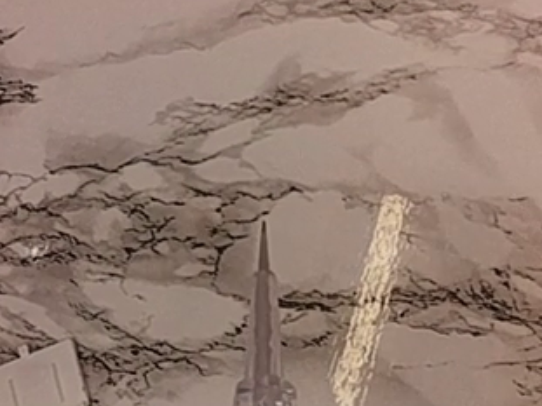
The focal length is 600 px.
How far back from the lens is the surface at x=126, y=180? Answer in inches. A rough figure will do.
The depth is 11 in.
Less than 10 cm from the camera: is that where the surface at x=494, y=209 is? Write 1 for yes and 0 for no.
0
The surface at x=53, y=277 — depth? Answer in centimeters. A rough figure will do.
The surface at x=53, y=277 sits about 26 cm away.
